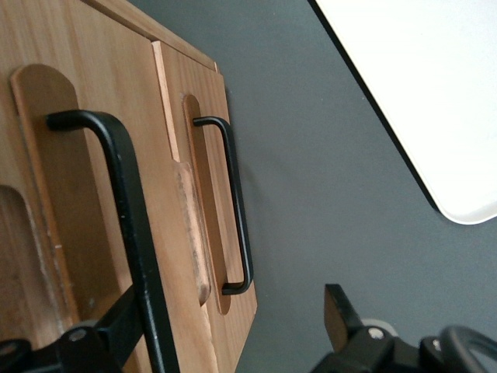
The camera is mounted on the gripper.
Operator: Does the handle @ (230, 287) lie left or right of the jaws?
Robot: left
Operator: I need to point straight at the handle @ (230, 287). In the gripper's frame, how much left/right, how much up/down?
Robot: 0.012 m left, then 0.061 m down
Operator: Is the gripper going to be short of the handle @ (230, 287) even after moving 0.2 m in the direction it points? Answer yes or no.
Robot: No
